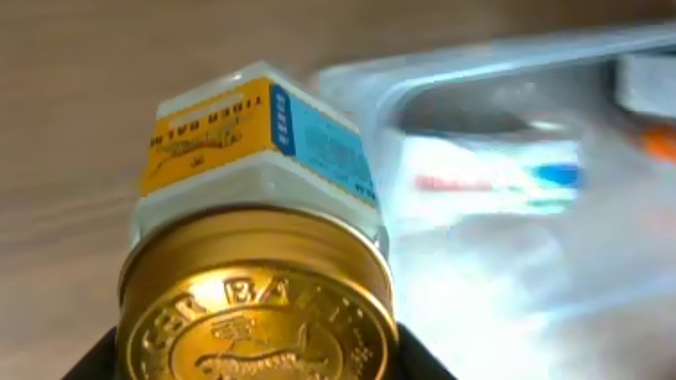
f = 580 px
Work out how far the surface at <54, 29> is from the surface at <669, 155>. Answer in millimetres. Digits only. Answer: 388
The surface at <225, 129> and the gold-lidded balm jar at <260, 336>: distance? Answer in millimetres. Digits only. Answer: 33
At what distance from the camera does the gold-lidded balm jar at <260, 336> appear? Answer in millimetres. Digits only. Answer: 81
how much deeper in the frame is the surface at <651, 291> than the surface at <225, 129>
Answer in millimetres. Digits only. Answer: 385
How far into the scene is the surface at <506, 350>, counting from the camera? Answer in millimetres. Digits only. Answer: 439
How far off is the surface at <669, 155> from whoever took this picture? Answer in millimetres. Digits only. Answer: 413
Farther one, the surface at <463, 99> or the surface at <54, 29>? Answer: surface at <463, 99>
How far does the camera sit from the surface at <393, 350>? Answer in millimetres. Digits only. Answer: 84
